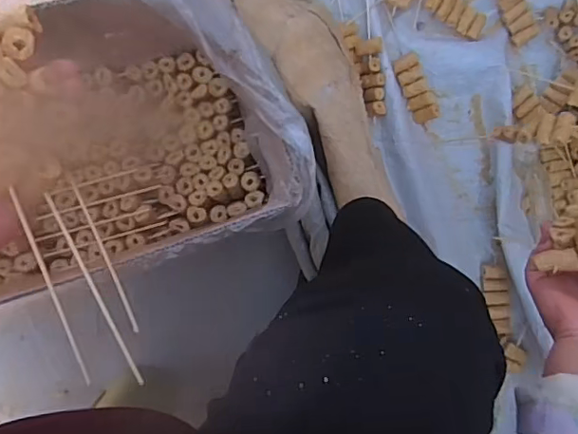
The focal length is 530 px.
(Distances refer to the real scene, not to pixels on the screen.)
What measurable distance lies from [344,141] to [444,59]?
258mm

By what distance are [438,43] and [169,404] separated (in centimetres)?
61.4

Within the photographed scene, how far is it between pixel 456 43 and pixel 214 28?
442 mm

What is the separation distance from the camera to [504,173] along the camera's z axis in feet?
2.359

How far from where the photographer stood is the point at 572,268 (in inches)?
17.59

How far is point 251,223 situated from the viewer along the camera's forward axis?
429 mm

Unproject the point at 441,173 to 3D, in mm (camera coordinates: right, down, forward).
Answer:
(220, -63, 747)

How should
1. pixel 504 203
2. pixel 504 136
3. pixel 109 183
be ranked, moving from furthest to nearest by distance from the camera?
pixel 504 203 > pixel 504 136 > pixel 109 183

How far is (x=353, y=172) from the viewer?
590 millimetres

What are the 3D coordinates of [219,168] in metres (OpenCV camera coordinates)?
(-0.073, -0.053, 0.580)

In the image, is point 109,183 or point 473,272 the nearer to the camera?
point 109,183

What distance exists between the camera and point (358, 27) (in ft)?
2.389

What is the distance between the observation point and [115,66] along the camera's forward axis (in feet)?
1.853

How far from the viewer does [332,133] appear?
60.4 centimetres

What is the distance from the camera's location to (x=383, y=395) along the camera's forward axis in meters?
0.372

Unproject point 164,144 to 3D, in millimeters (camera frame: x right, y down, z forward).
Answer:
(-132, -79, 583)

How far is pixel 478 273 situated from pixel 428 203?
0.128m

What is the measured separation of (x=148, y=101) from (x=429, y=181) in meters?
0.388

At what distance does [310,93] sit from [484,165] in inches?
12.23

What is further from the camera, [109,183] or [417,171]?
[417,171]

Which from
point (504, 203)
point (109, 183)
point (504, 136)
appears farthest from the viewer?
point (504, 203)

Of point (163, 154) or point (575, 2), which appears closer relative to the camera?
point (163, 154)

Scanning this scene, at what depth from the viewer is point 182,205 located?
56.8 centimetres
